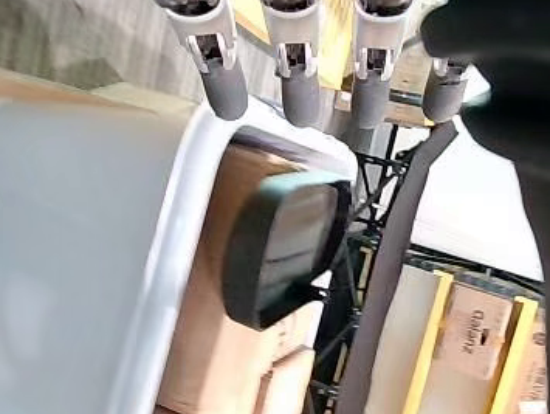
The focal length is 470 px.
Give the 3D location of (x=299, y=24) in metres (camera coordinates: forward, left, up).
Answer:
(0.142, -0.008, 0.056)

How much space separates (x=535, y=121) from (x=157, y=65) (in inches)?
36.75

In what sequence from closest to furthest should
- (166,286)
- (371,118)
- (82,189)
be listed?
(371,118)
(166,286)
(82,189)

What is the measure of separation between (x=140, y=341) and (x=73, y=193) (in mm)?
137

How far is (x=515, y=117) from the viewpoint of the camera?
0.059 m

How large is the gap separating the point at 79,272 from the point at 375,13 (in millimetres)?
330

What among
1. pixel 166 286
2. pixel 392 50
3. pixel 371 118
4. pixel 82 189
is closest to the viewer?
pixel 392 50

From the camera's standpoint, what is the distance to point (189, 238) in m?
0.329

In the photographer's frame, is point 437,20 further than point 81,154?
No

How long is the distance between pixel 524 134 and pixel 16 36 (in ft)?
2.520

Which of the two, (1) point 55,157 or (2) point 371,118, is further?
(1) point 55,157

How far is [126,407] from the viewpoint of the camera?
1.119 ft

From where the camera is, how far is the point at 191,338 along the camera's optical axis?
0.373 meters

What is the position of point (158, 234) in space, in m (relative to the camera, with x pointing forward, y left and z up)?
(0.337, 0.077, -0.019)

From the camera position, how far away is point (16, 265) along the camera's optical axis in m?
0.435

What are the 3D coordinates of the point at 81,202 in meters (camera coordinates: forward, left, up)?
(0.395, 0.148, 0.004)

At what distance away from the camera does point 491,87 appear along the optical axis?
6.3cm

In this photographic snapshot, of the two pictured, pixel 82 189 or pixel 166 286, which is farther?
pixel 82 189

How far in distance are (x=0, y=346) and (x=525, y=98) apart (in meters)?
0.481

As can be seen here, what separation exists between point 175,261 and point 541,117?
0.296 metres

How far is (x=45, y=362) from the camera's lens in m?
0.405

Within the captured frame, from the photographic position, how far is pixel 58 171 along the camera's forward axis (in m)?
0.412

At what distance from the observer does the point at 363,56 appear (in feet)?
0.480
